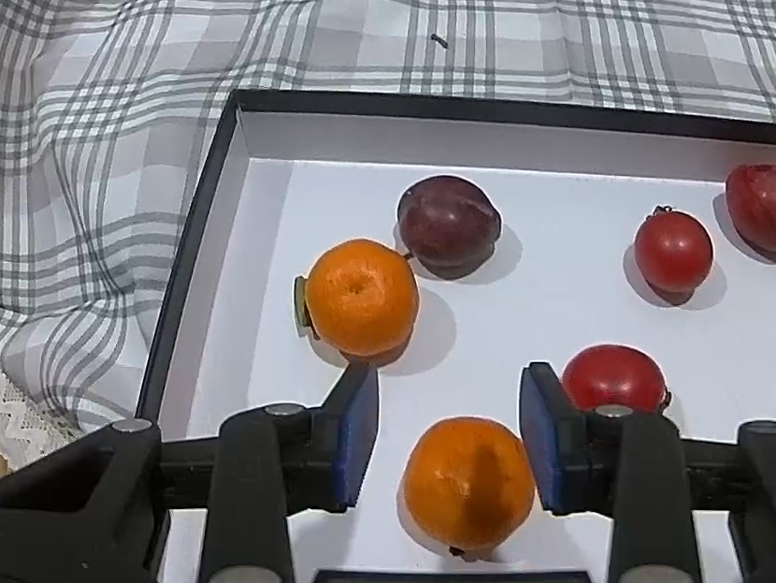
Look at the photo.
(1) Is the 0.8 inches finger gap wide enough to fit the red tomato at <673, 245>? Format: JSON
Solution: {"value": false}
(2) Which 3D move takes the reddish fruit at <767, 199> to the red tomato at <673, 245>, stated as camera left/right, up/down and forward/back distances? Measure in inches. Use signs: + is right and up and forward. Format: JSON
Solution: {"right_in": -2.0, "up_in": -0.8, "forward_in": -0.7}
